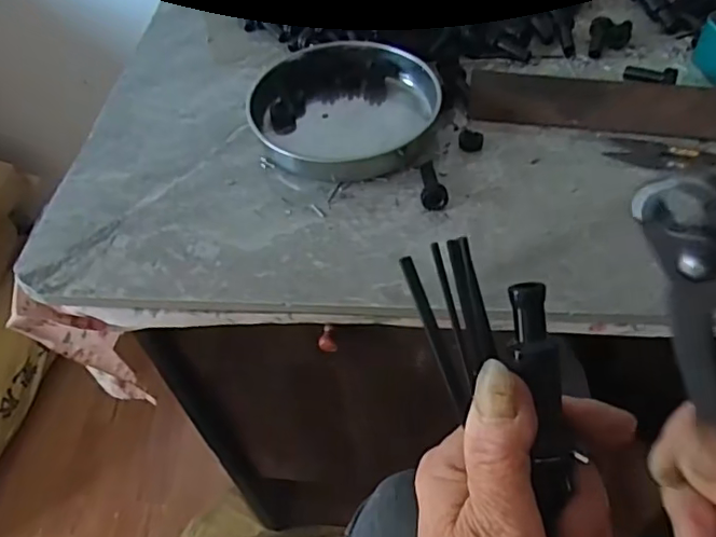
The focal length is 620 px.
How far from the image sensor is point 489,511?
0.211 meters

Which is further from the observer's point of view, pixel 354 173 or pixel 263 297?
pixel 354 173

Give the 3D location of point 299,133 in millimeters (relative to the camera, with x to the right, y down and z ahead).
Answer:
(-46, -106, 484)

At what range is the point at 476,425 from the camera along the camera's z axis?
0.219 meters

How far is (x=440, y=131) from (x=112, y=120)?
0.266 m

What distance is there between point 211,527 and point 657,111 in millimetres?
926

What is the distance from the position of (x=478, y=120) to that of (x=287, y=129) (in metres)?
0.150

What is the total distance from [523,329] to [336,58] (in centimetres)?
35.7

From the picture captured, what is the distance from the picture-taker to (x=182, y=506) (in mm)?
1104

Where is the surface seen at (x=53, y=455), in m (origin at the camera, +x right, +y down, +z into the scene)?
(-0.569, 0.350, 1.173)

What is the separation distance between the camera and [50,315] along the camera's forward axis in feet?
1.424

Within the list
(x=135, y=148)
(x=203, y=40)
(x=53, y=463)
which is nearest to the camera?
(x=135, y=148)

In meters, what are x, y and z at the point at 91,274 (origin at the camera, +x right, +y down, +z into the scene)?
(-0.172, 0.004, 0.405)

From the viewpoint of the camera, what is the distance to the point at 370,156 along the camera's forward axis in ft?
1.477

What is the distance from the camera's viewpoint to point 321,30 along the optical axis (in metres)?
0.549

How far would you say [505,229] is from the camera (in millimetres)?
405

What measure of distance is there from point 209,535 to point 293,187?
0.796 meters

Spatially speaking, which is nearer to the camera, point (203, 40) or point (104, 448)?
point (203, 40)

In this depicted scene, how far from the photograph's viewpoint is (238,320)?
0.391 metres

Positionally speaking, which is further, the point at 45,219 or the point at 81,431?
the point at 81,431

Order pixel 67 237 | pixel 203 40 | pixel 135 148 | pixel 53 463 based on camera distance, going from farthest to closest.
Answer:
pixel 53 463, pixel 203 40, pixel 135 148, pixel 67 237

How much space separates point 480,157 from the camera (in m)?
0.449

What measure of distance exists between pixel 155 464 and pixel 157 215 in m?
0.841
